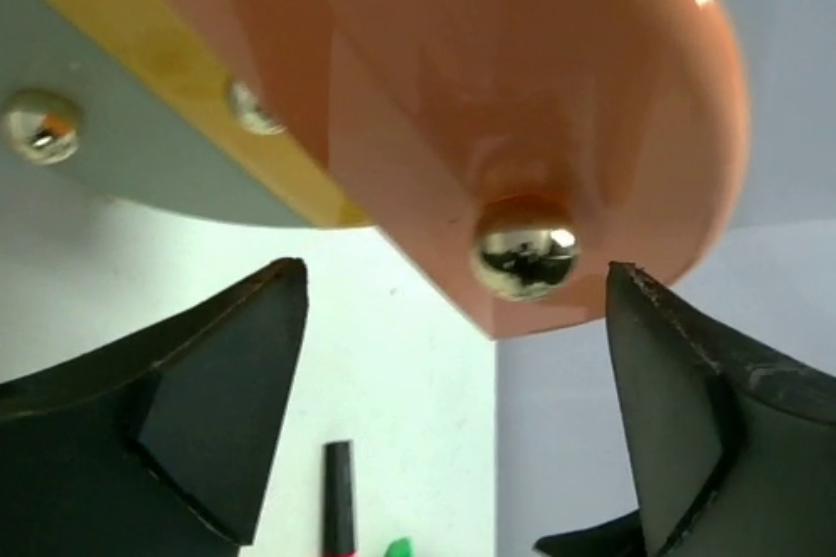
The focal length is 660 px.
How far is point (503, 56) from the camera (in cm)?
10.8
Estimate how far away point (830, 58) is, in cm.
68.9
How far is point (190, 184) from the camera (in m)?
0.245
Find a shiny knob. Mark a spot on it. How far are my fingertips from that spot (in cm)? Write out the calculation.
Where the fingertips would meet: at (453, 274), depth: about 14.9 cm
Shiny knob: at (39, 122), depth: about 19.5 cm
Forward = object depth - fingertip depth = 19.5 - 14.9 = 4.6 cm
Right of the fingertips: about -12.5 cm
Down from the fingertips: about -4.0 cm
Total distance = sqrt(forward^2 + right^2 + down^2) = sqrt(4.6^2 + (-12.5)^2 + (-4.0)^2) = 13.9 cm
